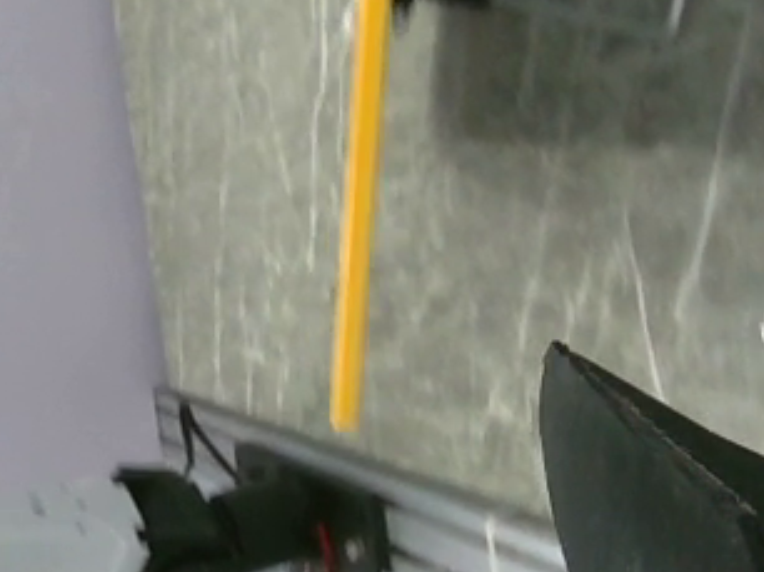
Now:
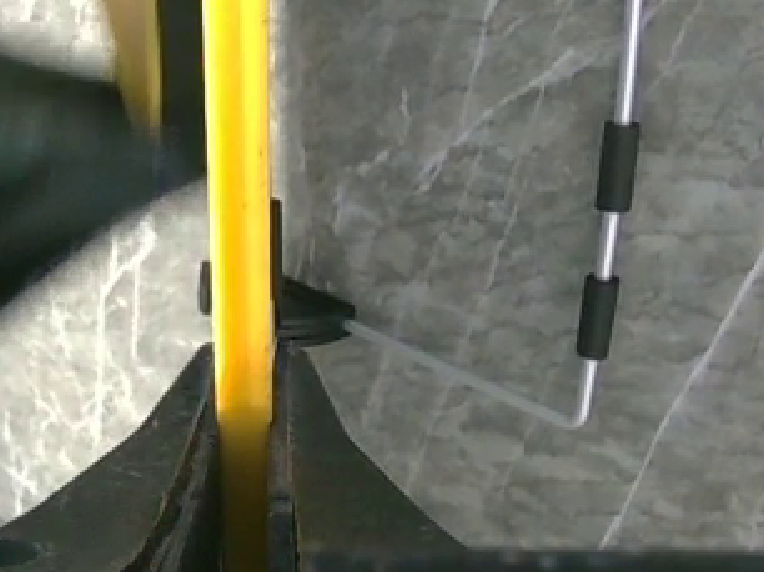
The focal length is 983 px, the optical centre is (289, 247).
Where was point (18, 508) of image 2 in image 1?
[248, 388]
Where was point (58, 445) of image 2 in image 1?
[281, 297]
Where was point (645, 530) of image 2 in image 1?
[761, 62]
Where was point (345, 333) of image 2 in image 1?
[499, 19]
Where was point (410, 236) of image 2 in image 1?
out of view
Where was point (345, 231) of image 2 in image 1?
out of view
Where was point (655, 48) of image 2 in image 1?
out of view
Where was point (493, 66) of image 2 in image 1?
out of view
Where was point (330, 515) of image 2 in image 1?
on the gripper
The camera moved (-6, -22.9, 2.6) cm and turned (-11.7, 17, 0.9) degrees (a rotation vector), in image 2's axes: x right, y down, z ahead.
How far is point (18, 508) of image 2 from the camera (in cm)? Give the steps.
Same point in image 1: (248, 388)
Lens distortion: small
With the camera's turn undone = (248, 388) rotated by (11.7, -17, -0.9) degrees = (-55, 190)
Shift in y = 190 − 508 = -318 px
Pixels from centre = 190 − 247 = -57 px
Depth = (focal length × move down − pixels from centre × move ahead) / shift = (983 × (-22.9) − (-57) × 2.6) / (-318) = (-22510.7 − (-148.2)) / (-318) = -22362.5 / (-318) = 70.3 cm
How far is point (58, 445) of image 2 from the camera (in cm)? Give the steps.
Same point in image 1: (281, 297)
Lens distortion: small
With the camera's turn undone = (281, 297) rotated by (11.7, -17, -0.9) degrees = (-24, 94)
Shift in y = 94 − 445 = -351 px
Pixels from centre = 94 − 247 = -153 px
Depth = (focal length × move down − pixels from centre × move ahead) / shift = (983 × (-22.9) − (-153) × 2.6) / (-351) = (-22510.7 − (-397.8)) / (-351) = -22112.9 / (-351) = 63.0 cm
